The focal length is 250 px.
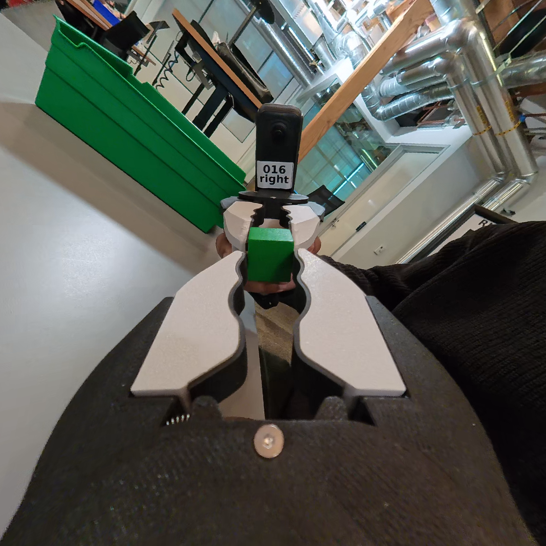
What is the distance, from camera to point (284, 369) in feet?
1.303

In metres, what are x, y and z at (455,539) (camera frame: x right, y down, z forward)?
(0.028, 0.041, 0.039)

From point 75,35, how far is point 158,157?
0.161 m

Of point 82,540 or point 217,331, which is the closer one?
point 82,540

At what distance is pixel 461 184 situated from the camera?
292.0cm

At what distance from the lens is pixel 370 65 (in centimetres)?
245.7

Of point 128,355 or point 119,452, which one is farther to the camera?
point 128,355

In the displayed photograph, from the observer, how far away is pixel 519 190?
2447 mm

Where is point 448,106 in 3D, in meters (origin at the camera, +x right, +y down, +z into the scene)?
(2.013, -1.906, 2.860)

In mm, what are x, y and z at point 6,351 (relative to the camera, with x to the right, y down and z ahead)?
(-132, 39, 124)

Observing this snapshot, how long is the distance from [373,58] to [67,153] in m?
3.151

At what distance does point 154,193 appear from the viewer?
38.0cm

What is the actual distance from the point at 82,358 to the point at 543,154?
4041 mm

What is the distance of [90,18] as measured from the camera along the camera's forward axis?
2233 millimetres

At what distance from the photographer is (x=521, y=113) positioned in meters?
2.347

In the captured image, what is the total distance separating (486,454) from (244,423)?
50mm

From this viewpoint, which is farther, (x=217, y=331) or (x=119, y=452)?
(x=217, y=331)

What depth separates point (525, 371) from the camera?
217 mm

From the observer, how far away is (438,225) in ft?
9.571

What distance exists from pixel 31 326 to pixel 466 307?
0.392 meters

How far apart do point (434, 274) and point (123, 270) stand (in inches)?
16.02
